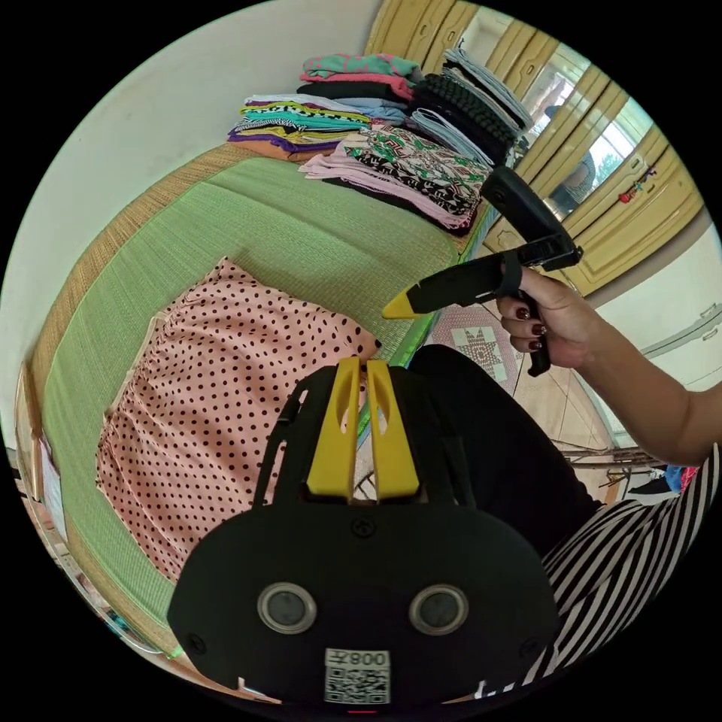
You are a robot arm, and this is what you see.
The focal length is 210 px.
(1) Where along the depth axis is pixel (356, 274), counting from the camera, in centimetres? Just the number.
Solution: 34.6
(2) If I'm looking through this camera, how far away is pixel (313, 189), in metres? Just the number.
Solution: 0.399
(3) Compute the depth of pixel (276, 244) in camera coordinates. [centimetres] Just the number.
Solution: 33.6
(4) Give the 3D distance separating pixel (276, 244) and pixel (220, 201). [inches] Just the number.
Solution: 10.1
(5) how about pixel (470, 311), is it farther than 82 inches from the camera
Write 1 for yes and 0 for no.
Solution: 0
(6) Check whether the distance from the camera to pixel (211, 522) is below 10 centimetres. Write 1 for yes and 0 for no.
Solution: 0
